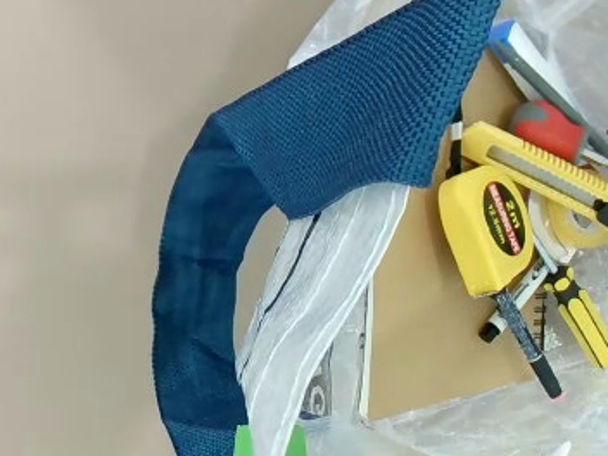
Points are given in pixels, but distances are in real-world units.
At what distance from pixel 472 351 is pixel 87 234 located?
0.23 meters

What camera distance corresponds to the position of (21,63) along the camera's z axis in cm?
33.8

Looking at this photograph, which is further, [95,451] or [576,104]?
[95,451]

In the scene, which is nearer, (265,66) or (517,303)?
(517,303)

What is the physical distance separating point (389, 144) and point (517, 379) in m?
0.19

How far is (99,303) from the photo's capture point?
35.4 cm

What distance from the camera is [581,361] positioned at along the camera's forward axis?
0.27 meters

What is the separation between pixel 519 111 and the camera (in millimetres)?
234

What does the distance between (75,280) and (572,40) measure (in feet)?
0.96

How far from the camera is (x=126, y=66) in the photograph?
35.2 cm

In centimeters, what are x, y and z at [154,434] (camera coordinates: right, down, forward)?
(-9.3, 12.6, 36.3)

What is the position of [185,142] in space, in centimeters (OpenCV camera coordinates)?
(-6.9, -5.1, 36.1)

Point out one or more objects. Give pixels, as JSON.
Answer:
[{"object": "navy handle", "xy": [196, 266]}]

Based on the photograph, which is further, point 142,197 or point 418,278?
point 142,197

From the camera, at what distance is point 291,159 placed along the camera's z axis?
0.429 ft

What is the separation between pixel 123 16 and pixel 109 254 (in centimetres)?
14.3

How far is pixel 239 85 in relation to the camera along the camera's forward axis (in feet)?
1.20

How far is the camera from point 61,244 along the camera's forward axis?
34.8cm
